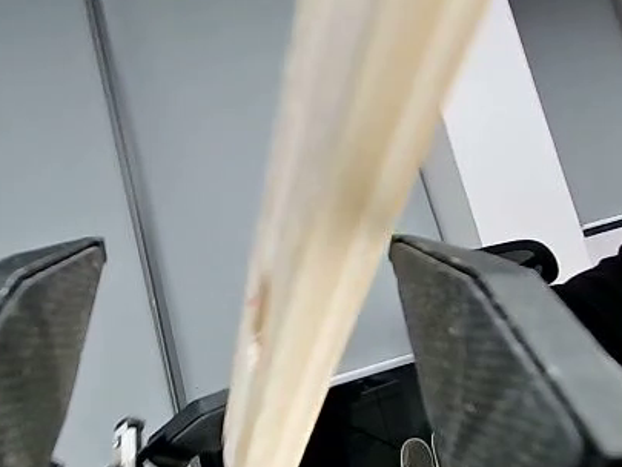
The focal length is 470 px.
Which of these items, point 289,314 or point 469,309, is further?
point 289,314

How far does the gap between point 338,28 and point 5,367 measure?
0.228ft

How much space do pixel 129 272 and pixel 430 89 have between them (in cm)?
146.1

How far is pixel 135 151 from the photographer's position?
4.782ft

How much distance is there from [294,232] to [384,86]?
3.1 centimetres

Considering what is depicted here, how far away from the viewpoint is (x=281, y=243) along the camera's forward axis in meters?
0.091

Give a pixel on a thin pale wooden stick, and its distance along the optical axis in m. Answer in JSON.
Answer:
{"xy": [370, 54], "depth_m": 0.067}

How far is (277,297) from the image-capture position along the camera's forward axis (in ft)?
0.323

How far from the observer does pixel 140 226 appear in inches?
56.43

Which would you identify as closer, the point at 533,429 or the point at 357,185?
the point at 533,429

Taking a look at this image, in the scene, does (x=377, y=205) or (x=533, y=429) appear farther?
(x=377, y=205)

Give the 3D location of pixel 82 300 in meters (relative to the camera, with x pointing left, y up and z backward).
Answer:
(0.046, -0.014, -0.090)

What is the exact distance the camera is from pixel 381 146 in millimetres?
75

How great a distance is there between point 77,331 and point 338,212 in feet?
0.187

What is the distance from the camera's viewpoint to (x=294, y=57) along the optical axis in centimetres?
8.0

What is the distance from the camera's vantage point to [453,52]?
0.069 meters

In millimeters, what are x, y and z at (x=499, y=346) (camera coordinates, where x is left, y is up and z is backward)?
(-25, -15, -66)

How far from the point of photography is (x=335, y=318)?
0.101m
